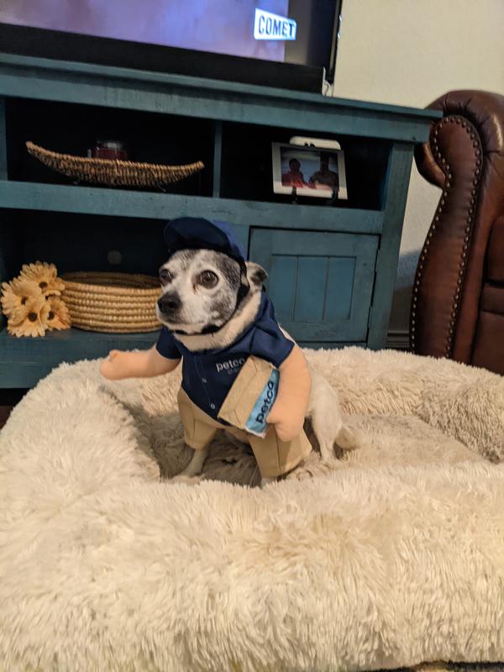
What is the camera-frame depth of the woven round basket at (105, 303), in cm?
133.3
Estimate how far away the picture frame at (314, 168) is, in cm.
143.4
